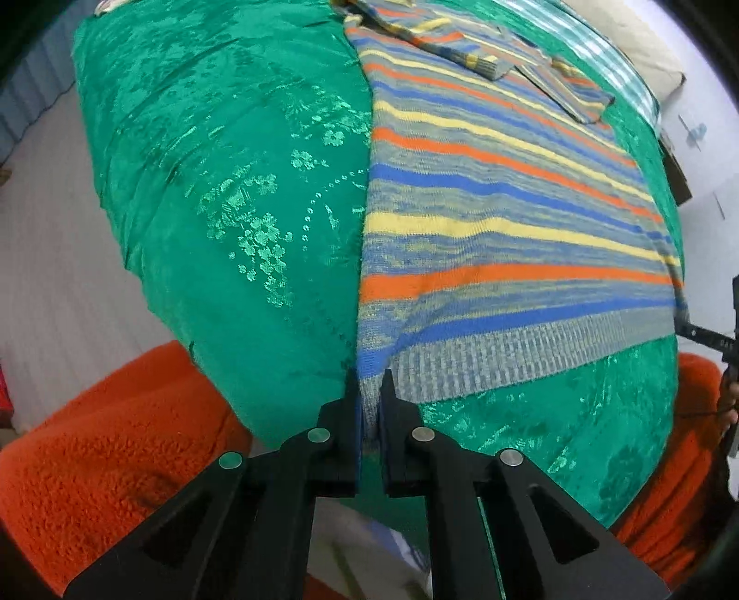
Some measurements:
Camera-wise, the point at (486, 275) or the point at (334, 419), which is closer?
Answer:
The point at (334, 419)
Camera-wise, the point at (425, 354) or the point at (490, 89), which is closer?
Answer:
The point at (425, 354)
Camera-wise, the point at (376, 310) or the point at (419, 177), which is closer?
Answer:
The point at (376, 310)
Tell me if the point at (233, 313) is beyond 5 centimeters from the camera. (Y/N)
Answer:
Y
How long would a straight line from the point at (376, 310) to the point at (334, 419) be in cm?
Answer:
4.6 centimeters
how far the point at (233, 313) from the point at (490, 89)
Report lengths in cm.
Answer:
26.9 centimeters
